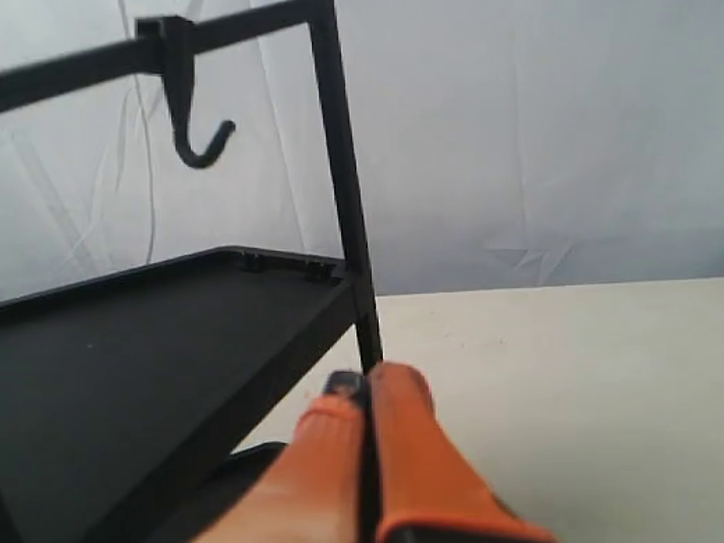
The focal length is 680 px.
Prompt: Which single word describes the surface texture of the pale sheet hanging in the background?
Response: Wrinkled

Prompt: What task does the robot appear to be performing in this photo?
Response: The gripper appears to be approaching or working beside a black rack.

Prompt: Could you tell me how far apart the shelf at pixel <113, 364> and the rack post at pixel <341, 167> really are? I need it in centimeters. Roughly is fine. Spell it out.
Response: fifteen centimetres

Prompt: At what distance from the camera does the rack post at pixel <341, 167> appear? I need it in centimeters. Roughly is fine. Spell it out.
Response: thirty-three centimetres

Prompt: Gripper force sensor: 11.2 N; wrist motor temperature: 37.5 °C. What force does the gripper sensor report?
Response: The gripper sensor reports a force of 11.2 N.

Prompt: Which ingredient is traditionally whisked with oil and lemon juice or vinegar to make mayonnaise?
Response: Egg yolk

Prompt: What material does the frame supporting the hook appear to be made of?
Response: Metal

